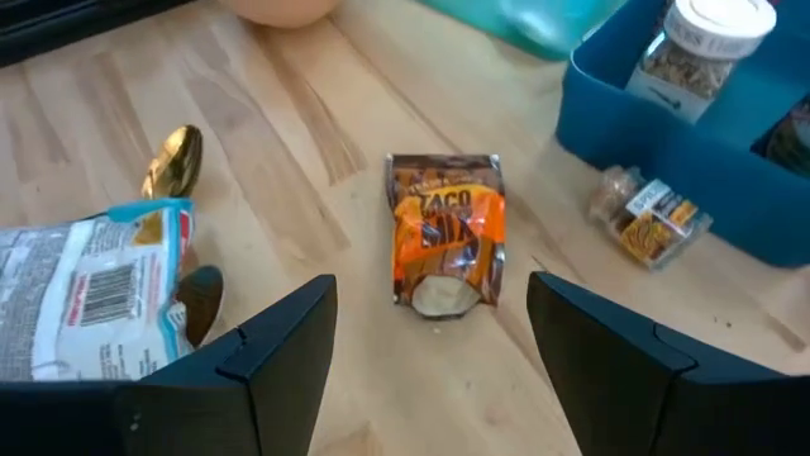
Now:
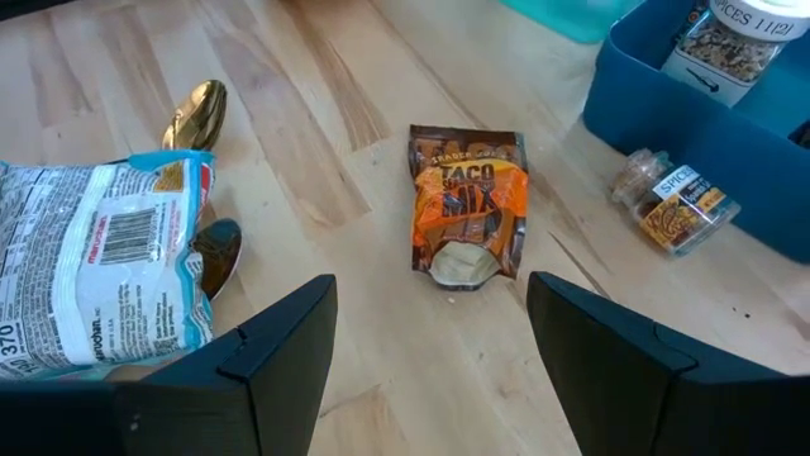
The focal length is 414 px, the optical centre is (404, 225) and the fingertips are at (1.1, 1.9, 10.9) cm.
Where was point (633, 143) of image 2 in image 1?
[606, 159]
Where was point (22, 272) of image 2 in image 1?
[2, 342]
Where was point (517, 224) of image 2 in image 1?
[496, 250]
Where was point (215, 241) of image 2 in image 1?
[200, 285]
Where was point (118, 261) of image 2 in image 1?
[98, 321]
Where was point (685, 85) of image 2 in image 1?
[648, 103]
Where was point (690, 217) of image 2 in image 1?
[664, 232]
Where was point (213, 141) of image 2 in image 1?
[191, 187]
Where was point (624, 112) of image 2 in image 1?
[594, 130]
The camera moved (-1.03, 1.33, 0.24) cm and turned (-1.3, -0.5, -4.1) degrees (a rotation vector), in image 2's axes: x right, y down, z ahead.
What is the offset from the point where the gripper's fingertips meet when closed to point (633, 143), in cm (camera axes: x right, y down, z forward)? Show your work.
Same point in image 1: (606, 159)
Lens distortion: small
Without the rotation = (606, 159) rotated by (1.3, 0.5, 4.1) degrees = (616, 164)
Shift in y = 164 - 143 = 21 px
Pixels from centre = 164 - 225 = -61 px
Depth = (focal length * move down - pixels from centre * move ahead) / shift = (414 * 1.33 - (-61) * 0.24) / 21 = (550.62 - (-14.64)) / 21 = 565.26 / 21 = 26.9 cm
Right of the camera ~ 15.0 cm
Down from the camera ~ -5.4 cm
From the fingertips = (right, down, depth) - fingertips = (15.0, -5.4, 26.9) - (1.1, 1.9, 10.9) = (13.9, -7.3, 16.0) cm
Would closing now pinch that exact spot? no
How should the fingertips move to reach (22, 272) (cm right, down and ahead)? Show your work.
Same point in image 1: (2, 342)
Lens distortion: small
Without the rotation = (2, 342) rotated by (1.3, 0.5, 4.1) degrees = (4, 303)
Shift in y = 303 - 272 = 31 px
Pixels from centre = 303 - 225 = 78 px
Depth = (focal length * move down - pixels from centre * move ahead) / shift = (414 * 1.33 - 78 * 0.24) / 31 = (550.62 - 18.72) / 31 = 531.9 / 31 = 17.2 cm
Right of the camera ~ -16.1 cm
Down from the camera ~ 2.0 cm
From the fingertips = (right, down, depth) - fingertips = (-16.1, 2.0, 17.2) - (1.1, 1.9, 10.9) = (-17.2, 0.1, 6.3) cm
Would closing now pinch that exact spot? no
